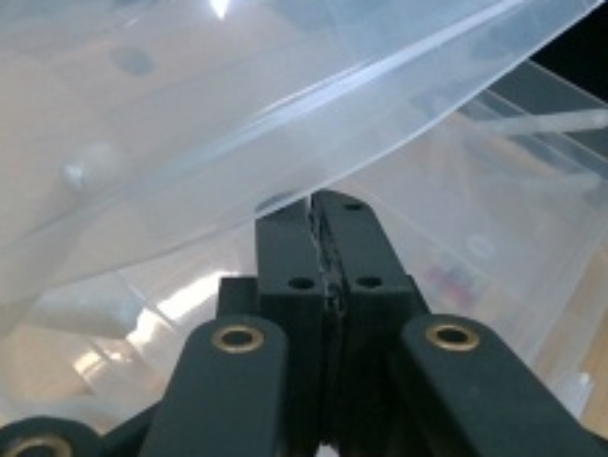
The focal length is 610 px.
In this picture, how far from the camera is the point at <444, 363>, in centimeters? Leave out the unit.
7.2
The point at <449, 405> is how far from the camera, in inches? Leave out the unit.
2.5
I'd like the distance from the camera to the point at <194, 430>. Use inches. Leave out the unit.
2.3
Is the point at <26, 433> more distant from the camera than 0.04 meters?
Yep
